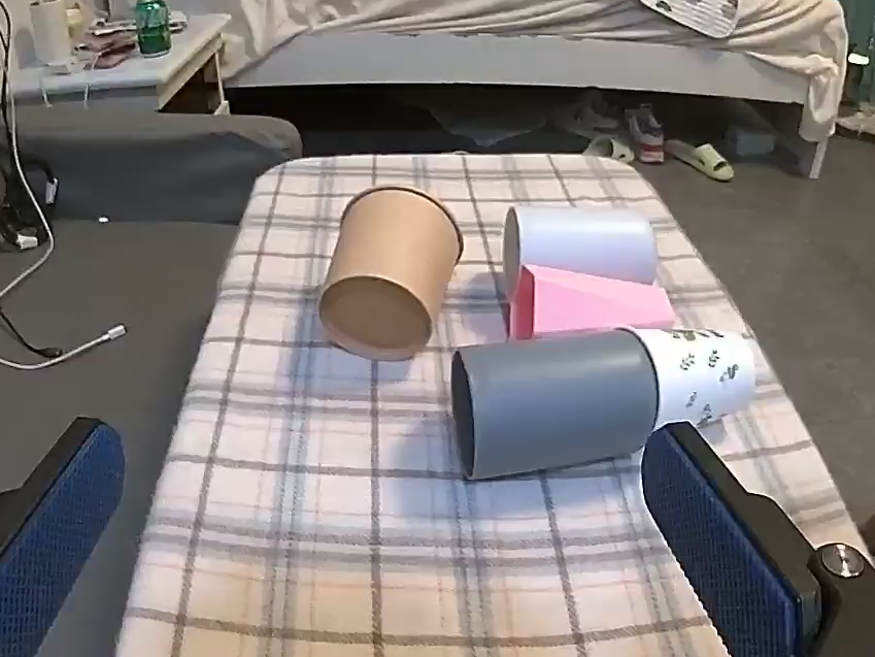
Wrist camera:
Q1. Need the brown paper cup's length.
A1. It measures roughly 11.5 cm.

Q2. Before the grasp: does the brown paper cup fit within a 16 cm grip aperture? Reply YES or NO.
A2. YES

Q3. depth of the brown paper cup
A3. Approximately 38.4 cm.

